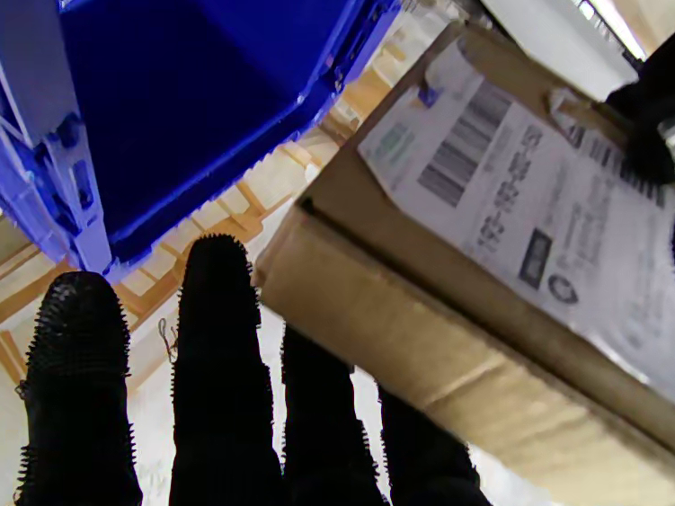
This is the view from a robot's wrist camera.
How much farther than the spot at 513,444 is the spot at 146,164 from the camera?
That's about 0.192 m.

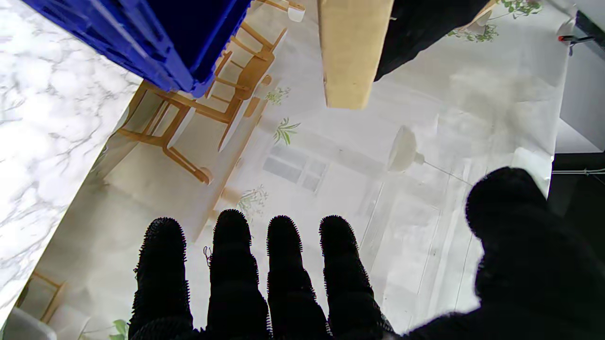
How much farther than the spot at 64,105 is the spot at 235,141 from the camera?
That's about 0.367 m.

